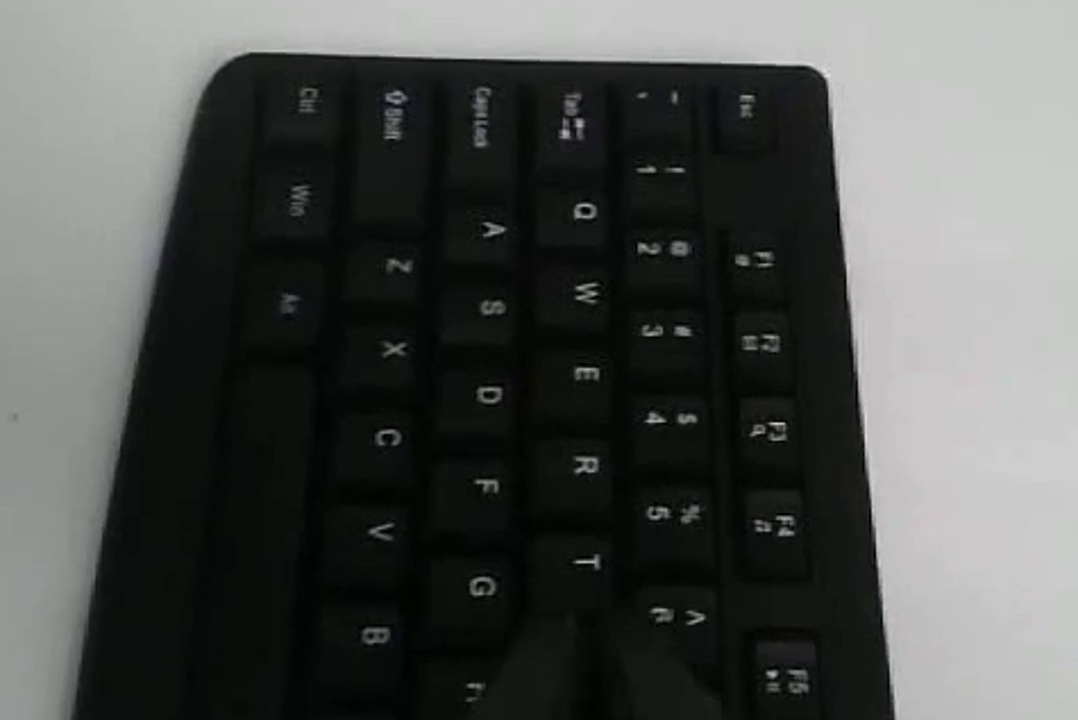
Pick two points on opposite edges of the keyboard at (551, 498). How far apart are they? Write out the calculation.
True span ~ 14.3 cm
Edges: (102, 546), (862, 465)
Span in the image = sqrt((862 - 102)**2 + (546 - 465)**2) = 764 px
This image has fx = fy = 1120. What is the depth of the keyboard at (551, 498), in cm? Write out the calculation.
Distance = focal length * true span / span in the image = 1120 * 14.3 / 764 = 21.0 cm
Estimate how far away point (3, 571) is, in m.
0.215
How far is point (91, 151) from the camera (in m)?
0.249
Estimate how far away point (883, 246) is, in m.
0.252
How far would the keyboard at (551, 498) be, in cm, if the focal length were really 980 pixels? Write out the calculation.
Distance = focal length * true span / span in the image = 980 * 14.3 / 764 = 18.3 cm
